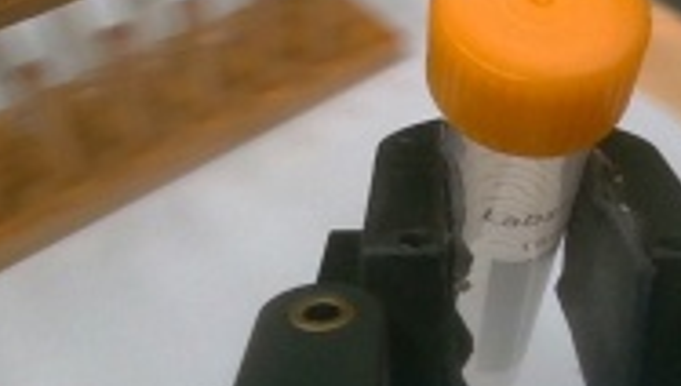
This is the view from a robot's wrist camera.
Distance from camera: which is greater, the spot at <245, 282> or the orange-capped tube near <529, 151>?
spot at <245, 282>
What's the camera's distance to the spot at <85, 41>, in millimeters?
404
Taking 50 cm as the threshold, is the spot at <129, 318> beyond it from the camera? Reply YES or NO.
NO.
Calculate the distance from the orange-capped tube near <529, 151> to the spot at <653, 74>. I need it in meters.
0.384
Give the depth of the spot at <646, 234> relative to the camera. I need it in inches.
2.8
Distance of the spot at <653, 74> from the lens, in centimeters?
41.2
